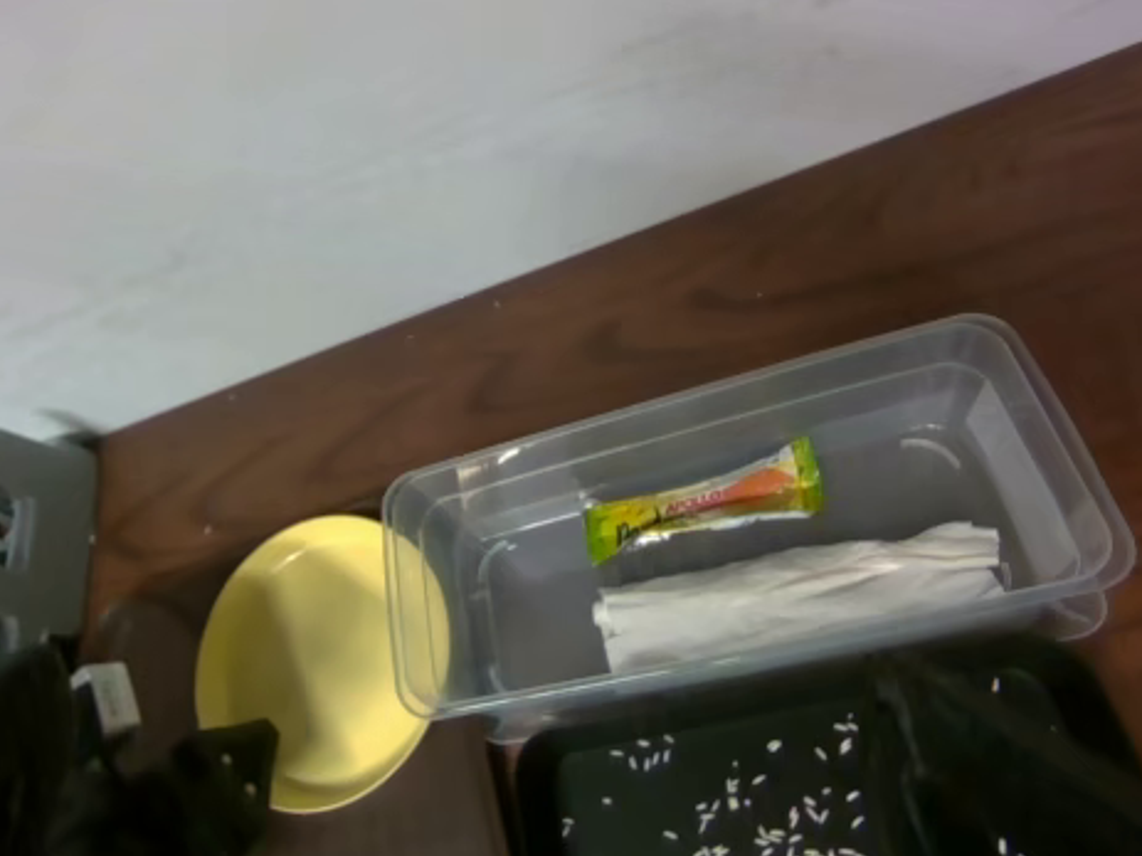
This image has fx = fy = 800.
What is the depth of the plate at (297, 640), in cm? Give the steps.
True span ≈ 18.3 cm
Edge pixels: (271, 538), (331, 808)
Span in the image = √((331 − 271)² + (808 − 538)²) = 277 px
Depth = focal length × true span / span in the image = 800 × 18.3 / 277 = 52.9 cm
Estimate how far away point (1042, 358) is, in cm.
44.1
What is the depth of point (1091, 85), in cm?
49.9
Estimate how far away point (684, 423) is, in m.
0.448
